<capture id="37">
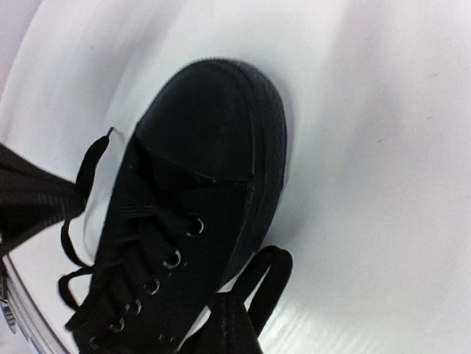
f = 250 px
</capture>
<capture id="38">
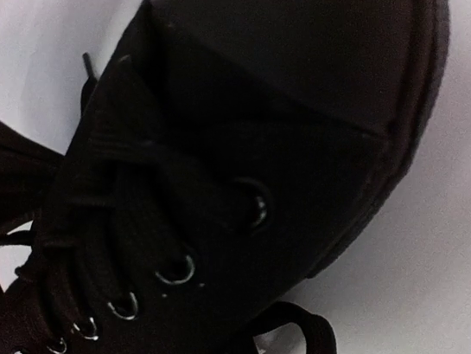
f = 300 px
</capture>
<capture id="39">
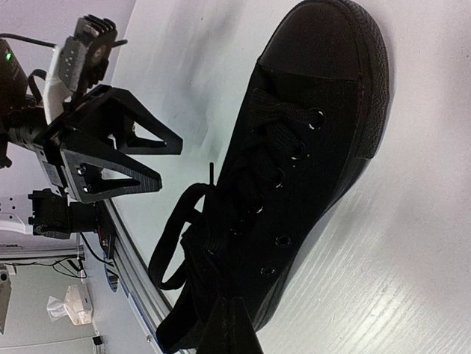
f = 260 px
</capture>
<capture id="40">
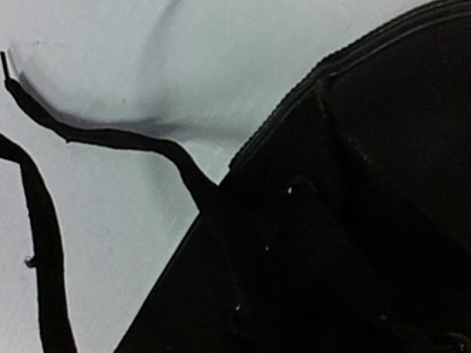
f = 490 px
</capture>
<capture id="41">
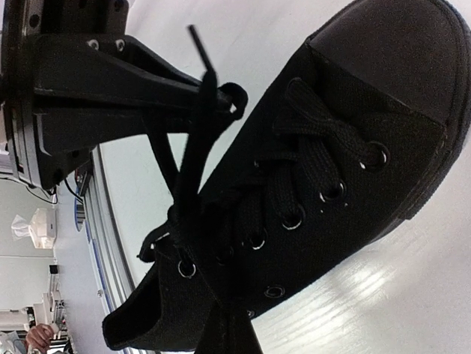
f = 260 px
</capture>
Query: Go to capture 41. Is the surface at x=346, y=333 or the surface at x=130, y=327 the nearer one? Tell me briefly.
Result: The surface at x=346, y=333, it seems.
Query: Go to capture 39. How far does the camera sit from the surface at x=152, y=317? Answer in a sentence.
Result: It's about 30.7 centimetres away.
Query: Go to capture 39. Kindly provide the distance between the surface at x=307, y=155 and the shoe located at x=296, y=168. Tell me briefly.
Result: 0.8 centimetres
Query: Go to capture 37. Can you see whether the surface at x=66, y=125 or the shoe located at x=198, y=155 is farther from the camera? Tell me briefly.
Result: Farther: the surface at x=66, y=125
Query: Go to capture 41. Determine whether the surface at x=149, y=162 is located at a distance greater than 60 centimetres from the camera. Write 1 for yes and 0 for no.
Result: 0
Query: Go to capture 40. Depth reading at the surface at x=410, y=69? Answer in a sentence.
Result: I'd say 9.4 centimetres.
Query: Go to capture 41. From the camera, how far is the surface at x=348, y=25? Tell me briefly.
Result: 8.3 centimetres, roughly.
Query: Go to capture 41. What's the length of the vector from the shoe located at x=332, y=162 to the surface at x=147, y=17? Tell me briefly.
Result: Around 40.3 centimetres, point to point.
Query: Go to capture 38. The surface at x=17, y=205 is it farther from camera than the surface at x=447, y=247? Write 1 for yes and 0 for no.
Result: 1
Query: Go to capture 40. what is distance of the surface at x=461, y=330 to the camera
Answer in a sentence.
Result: It's 8.5 centimetres away.
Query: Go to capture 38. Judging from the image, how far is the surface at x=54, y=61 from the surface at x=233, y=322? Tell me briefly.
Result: Somewhere around 17.0 centimetres.
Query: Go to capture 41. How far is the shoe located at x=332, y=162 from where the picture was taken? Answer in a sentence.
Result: That's 7.6 centimetres.
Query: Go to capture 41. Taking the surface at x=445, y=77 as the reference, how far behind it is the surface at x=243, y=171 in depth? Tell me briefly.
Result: Just about 5.4 centimetres.
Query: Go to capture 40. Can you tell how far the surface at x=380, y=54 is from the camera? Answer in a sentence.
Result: That's 10.0 centimetres.
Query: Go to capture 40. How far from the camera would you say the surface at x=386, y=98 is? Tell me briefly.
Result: 9.7 centimetres, roughly.
